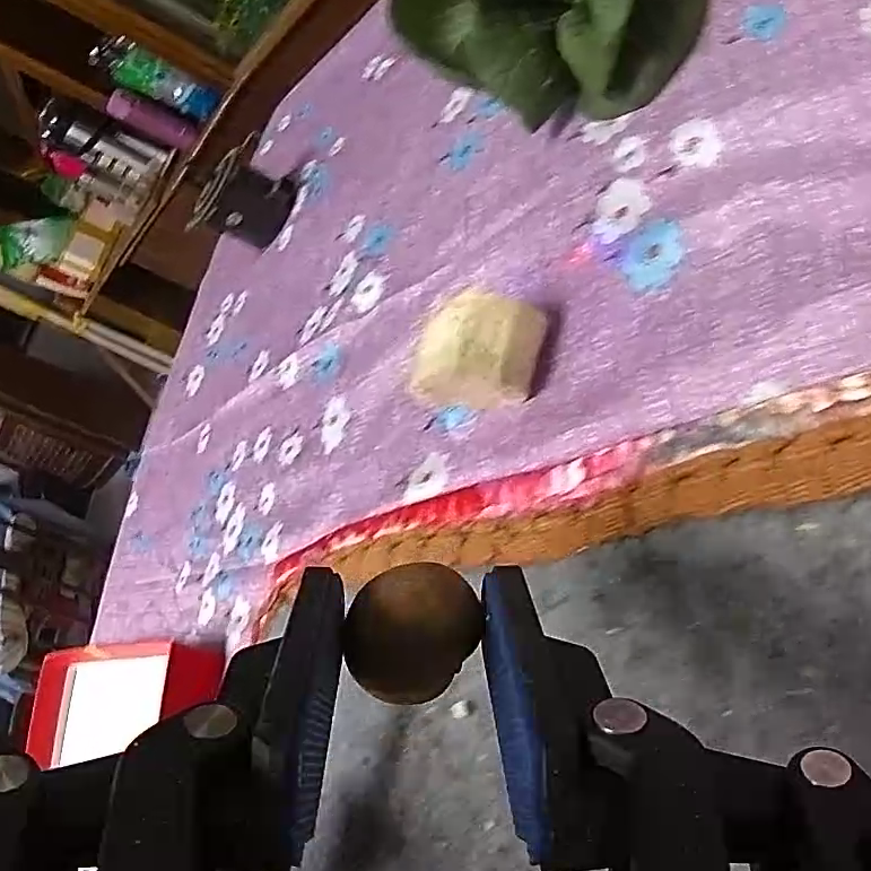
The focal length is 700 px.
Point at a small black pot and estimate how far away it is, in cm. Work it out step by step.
Position in the image: (247, 205)
Edges: (229, 235), (260, 173)
Size in pixels = sqrt((260 - 229)^2 + (235 - 173)^2) = 69 px
Actual size ≈ 5.3 cm
Depth = focal length * actual size / size in pixels = 700 * 5.3 / 69 = 53.8 cm
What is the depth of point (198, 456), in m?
0.459
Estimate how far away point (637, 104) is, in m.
0.225
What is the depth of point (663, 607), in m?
0.144
